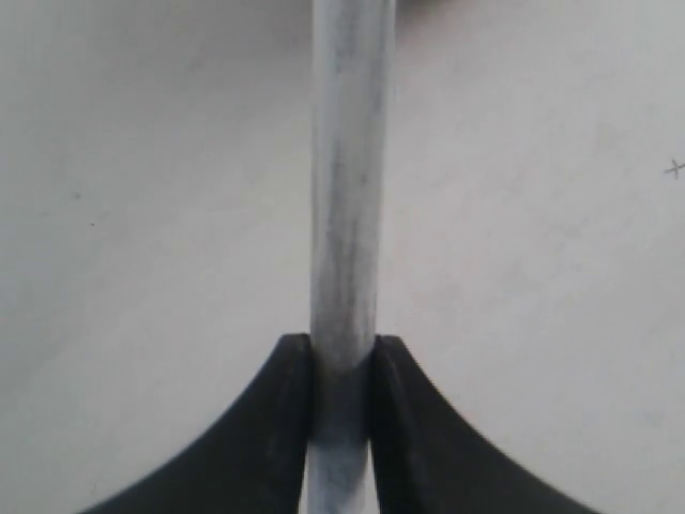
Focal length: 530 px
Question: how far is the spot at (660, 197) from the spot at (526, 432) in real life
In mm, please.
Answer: 122 millimeters

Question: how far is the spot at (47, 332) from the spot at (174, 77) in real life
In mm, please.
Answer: 143 millimeters

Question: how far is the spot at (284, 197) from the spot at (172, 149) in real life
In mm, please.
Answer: 59 millimeters

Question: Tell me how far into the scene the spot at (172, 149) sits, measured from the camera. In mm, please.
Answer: 256 millimeters

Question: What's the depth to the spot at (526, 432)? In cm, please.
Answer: 25 centimeters

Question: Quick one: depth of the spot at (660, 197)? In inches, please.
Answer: 9 inches

